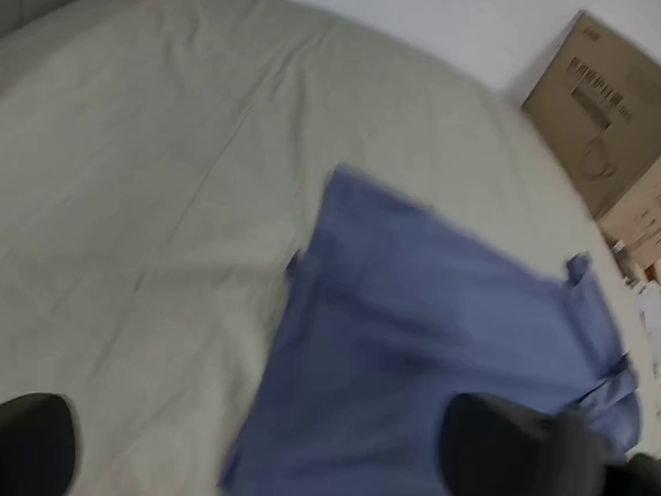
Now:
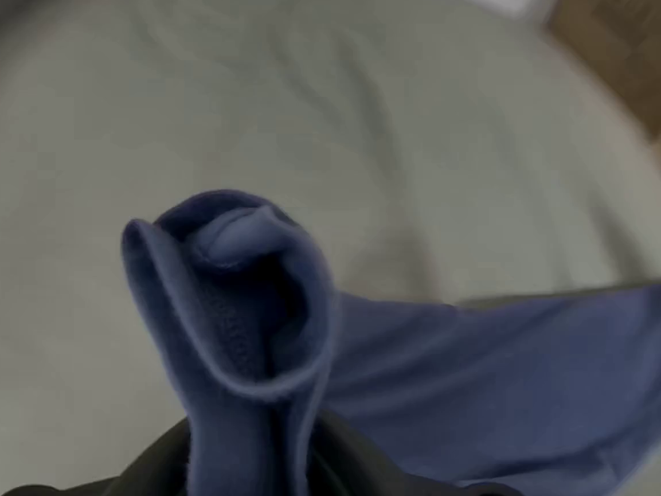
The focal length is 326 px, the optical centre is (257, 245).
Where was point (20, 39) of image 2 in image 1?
[52, 17]
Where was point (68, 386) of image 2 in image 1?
[58, 303]
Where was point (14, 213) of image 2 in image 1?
[33, 170]
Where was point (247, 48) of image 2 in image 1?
[244, 92]
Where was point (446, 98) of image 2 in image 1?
[386, 167]
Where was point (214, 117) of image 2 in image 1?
[205, 141]
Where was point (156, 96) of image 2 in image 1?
[165, 111]
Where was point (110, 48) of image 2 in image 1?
[134, 57]
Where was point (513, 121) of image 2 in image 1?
[439, 195]
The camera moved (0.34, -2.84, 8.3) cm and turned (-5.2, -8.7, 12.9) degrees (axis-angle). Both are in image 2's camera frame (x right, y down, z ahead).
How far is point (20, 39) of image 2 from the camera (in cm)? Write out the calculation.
Match in image 1: (52, 17)
Lens distortion: too large to triangulate
Depth by eye ~ 48.1 cm
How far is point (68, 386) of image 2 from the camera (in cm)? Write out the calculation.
Match in image 1: (58, 303)
Lens distortion: too large to triangulate
Depth by eye ~ 15.4 cm
